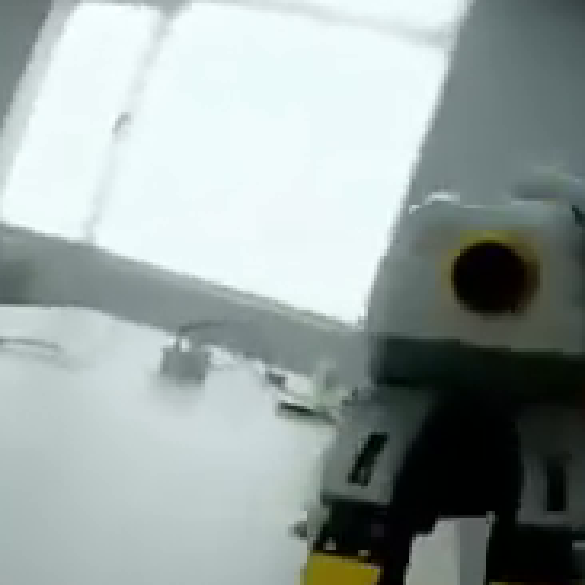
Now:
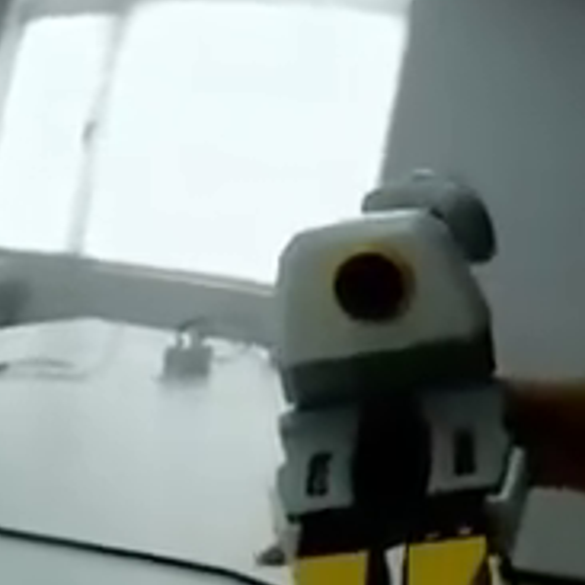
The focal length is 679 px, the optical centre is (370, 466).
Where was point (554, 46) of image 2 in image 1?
out of view
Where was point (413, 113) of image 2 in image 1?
[443, 149]
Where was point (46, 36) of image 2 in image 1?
[92, 22]
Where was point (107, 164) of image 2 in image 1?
[134, 158]
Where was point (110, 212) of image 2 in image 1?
[128, 207]
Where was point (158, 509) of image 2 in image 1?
[139, 503]
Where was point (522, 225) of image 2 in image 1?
hidden
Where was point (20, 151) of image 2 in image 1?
[51, 133]
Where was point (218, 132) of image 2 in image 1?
[248, 142]
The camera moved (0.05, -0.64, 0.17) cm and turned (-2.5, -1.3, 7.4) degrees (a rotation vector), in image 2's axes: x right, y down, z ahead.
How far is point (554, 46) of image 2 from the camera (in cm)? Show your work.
Match in image 1: out of view, so can't triangulate
Depth by eye ≈ 208.2 cm
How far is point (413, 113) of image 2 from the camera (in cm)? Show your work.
Match in image 1: (443, 149)
Lens distortion: too large to triangulate
Depth by eye ≈ 221.3 cm
